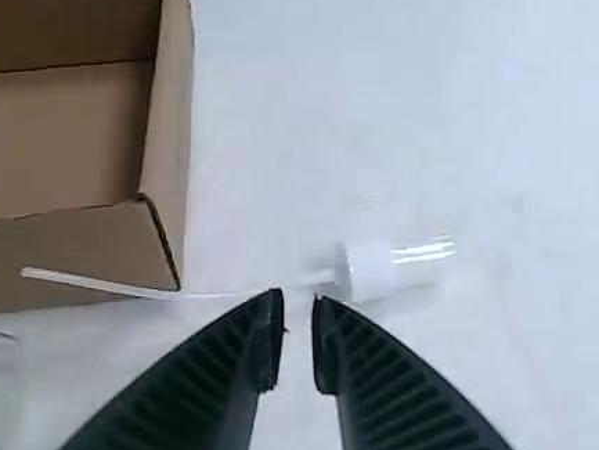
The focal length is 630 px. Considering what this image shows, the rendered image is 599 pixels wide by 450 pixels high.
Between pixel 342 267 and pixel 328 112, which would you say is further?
pixel 328 112

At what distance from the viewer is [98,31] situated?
307 millimetres

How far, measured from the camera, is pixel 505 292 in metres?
0.235

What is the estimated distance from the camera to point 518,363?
0.716 ft

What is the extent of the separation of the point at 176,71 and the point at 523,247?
0.513ft

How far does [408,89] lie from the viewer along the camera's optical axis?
309 mm

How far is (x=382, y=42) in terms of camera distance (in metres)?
0.335

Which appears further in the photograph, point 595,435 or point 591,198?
point 591,198

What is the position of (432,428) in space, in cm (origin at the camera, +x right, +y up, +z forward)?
(2.0, -3.1, 9.4)

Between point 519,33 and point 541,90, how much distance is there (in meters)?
0.047

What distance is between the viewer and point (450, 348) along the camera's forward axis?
0.727ft

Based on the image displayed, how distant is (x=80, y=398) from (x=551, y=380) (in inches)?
6.33

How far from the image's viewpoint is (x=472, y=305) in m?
0.231

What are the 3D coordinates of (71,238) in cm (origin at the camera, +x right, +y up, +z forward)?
(-7.1, -0.4, 19.7)

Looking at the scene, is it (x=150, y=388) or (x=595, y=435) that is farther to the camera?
(x=595, y=435)

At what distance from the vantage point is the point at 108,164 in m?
0.276

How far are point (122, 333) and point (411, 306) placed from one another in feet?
0.352

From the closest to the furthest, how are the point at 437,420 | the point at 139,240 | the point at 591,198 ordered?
1. the point at 437,420
2. the point at 139,240
3. the point at 591,198

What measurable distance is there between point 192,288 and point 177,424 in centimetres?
14.4

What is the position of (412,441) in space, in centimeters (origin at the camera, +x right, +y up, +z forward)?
(1.7, -3.2, 9.3)

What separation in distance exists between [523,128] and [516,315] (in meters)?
0.101

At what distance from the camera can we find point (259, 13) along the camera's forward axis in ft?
1.174

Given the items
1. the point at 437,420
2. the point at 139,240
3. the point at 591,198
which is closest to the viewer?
the point at 437,420
